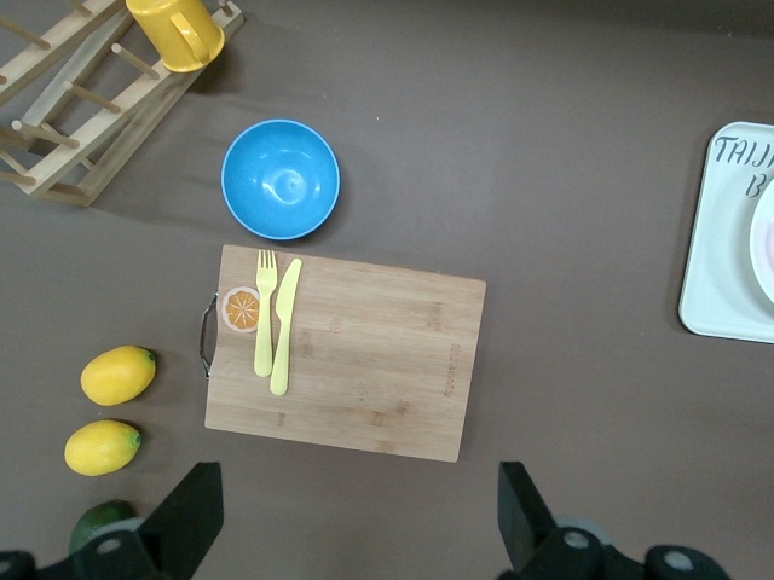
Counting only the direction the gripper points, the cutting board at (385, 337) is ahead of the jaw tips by 42.5 centimetres.
